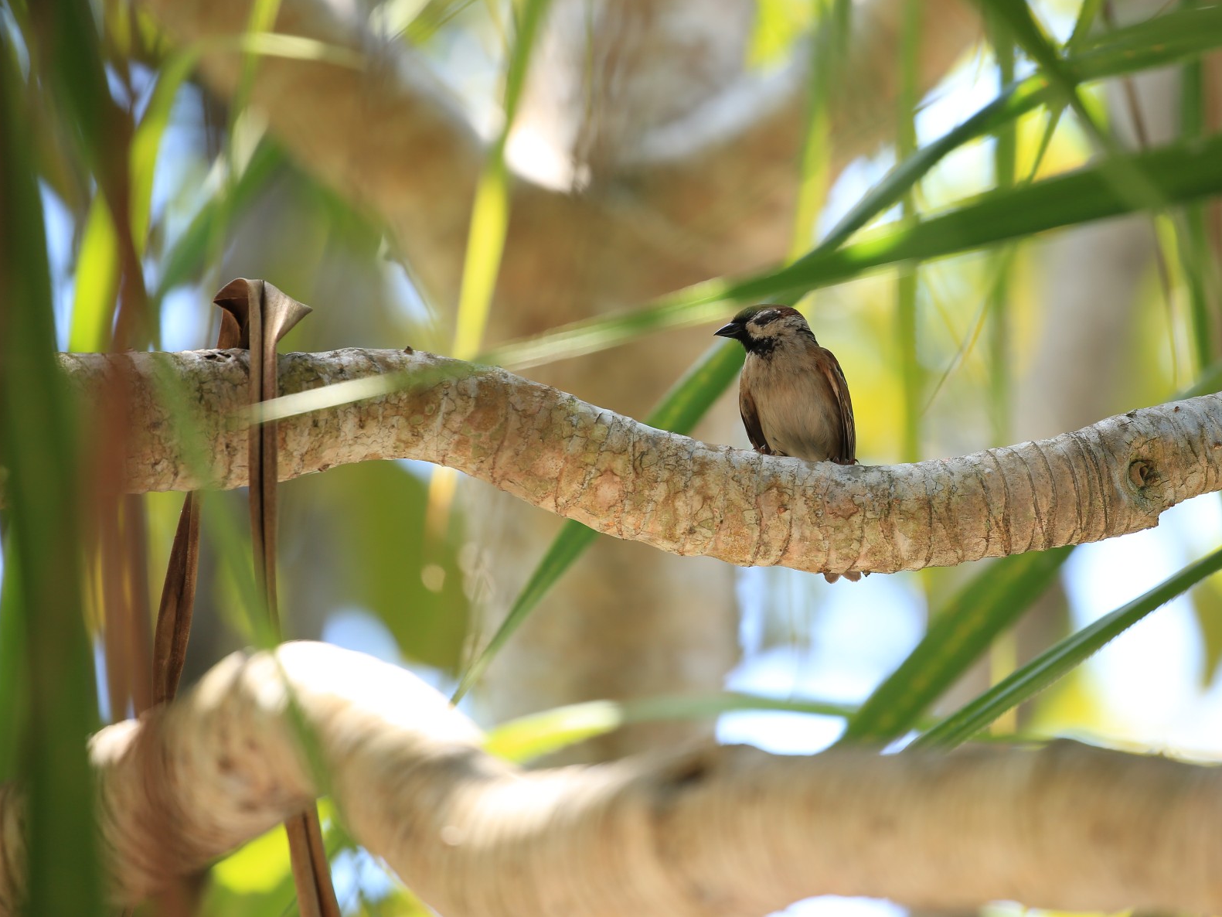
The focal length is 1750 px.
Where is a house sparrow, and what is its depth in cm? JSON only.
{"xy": [793, 390], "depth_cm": 77.8}
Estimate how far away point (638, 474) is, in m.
0.448
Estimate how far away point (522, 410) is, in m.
0.444
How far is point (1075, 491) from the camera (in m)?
0.452
